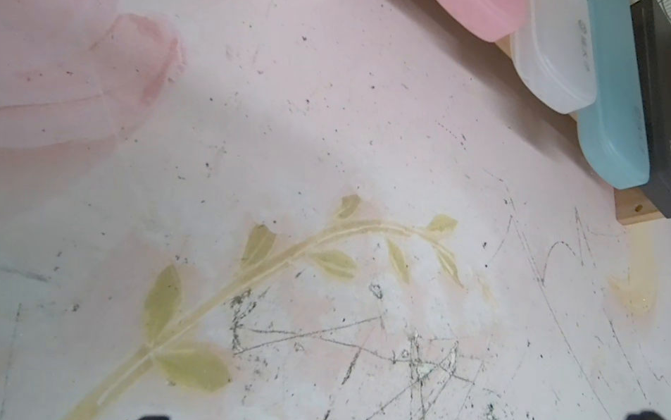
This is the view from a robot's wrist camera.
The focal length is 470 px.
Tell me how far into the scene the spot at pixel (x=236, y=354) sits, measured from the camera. 8.2 inches
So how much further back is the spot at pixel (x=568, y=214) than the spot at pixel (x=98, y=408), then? 8.8 inches
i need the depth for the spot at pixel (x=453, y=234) 11.9 inches
